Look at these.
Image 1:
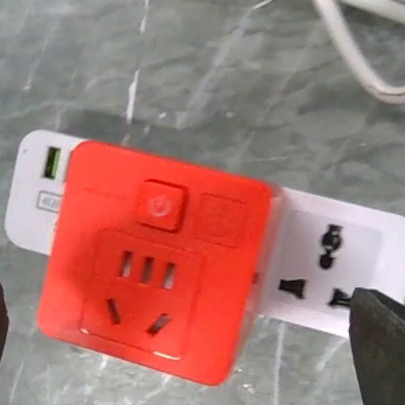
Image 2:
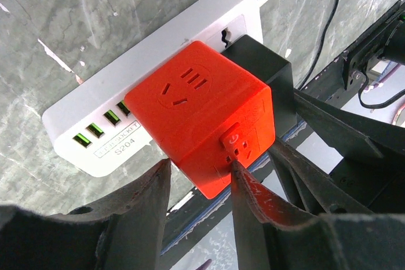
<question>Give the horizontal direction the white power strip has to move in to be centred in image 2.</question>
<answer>right</answer>
